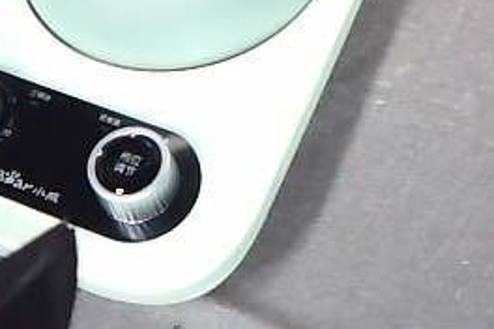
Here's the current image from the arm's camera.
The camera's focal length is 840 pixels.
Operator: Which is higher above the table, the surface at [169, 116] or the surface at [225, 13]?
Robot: the surface at [225, 13]
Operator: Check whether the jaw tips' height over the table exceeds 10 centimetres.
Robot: yes
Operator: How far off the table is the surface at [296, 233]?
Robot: 0.0 centimetres
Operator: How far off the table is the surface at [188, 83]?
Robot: 5.5 centimetres
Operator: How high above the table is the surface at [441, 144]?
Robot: 0.0 centimetres
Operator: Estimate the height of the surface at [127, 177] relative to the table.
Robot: 7.4 centimetres
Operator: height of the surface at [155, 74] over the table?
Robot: 5.6 centimetres
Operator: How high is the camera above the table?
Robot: 37.1 centimetres
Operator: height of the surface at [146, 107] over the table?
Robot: 5.5 centimetres
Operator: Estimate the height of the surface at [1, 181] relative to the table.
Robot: 5.6 centimetres
